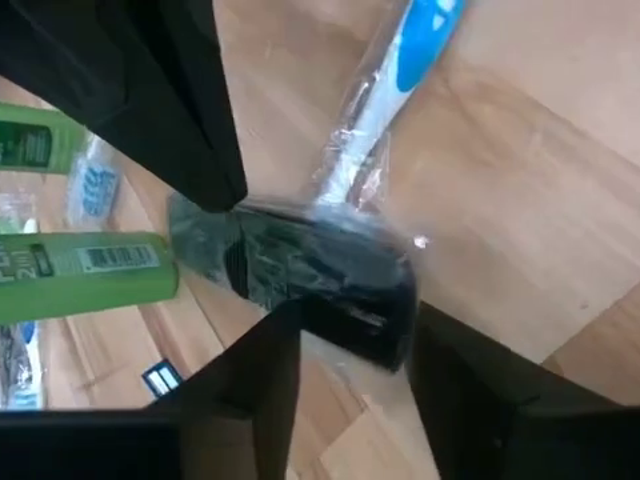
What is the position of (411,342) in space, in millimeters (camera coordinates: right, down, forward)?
(21, 23, 97)

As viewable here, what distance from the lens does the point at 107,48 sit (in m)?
0.079

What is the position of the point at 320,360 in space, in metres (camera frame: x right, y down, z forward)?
(0.000, 0.038, 0.134)

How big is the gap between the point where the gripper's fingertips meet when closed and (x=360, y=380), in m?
0.026

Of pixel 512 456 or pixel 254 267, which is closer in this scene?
pixel 512 456

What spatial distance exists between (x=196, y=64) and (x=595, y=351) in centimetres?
10.1

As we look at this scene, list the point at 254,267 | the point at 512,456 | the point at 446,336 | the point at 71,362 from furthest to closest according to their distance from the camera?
1. the point at 71,362
2. the point at 254,267
3. the point at 446,336
4. the point at 512,456

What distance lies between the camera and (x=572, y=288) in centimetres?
8.7

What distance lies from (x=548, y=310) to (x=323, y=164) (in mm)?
72

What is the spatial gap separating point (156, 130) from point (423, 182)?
6.4cm

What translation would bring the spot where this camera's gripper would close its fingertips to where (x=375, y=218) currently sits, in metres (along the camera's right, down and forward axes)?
(0.005, -0.025, 0.006)

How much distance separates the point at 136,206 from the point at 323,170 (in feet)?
0.409

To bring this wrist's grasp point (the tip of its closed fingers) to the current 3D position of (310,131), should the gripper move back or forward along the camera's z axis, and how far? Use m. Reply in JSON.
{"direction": "forward", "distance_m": 0.025}

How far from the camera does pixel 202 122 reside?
0.097m

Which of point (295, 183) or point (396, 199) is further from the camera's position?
point (295, 183)

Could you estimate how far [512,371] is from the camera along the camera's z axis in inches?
2.65

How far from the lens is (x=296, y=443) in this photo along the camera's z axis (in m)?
0.143

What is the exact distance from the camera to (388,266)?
105mm

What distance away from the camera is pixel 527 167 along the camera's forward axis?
9.2cm

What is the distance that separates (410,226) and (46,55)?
3.46 inches

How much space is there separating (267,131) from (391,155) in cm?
5.1

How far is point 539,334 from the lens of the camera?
92 millimetres

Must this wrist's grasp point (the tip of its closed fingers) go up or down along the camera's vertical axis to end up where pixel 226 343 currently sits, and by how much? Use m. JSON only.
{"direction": "down", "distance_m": 0.022}

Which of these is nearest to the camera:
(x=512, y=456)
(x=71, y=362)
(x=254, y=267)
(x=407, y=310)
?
(x=512, y=456)

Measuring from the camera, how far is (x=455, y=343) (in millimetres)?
78

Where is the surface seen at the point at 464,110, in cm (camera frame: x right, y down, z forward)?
(3.4, -3.0, 10.1)

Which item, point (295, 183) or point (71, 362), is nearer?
point (295, 183)
